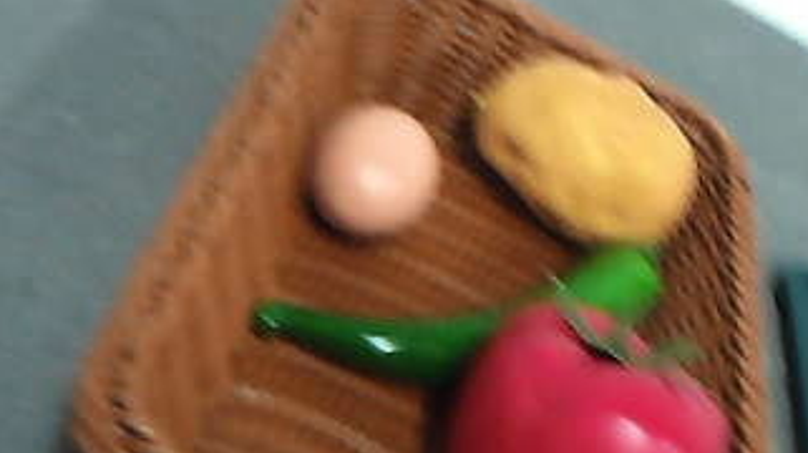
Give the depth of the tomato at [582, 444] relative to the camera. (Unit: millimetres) 302
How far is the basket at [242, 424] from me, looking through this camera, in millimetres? 332
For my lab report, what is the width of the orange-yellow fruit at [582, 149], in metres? 0.064
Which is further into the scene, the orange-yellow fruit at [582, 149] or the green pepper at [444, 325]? orange-yellow fruit
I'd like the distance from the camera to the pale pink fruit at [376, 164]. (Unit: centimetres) 37.7
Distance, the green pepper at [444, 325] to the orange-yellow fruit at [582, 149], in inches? 3.8
